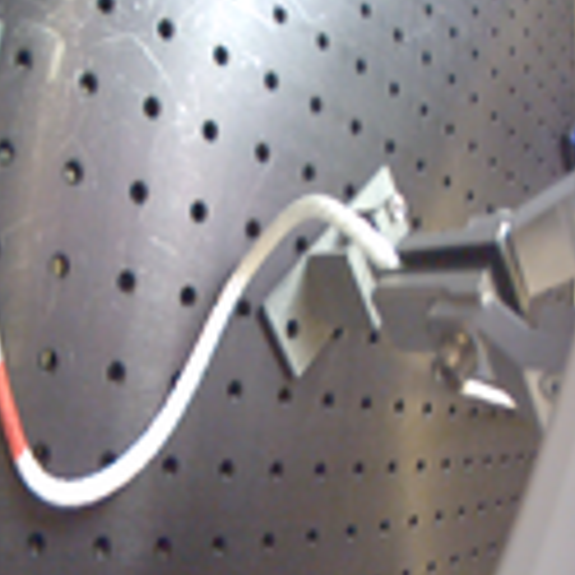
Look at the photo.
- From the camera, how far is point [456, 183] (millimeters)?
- around 276 mm
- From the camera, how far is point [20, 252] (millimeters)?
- around 144 mm
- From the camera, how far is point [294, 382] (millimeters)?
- around 209 mm
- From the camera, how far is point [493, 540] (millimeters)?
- around 317 mm
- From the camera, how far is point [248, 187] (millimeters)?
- around 194 mm
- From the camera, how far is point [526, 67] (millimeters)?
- around 336 mm
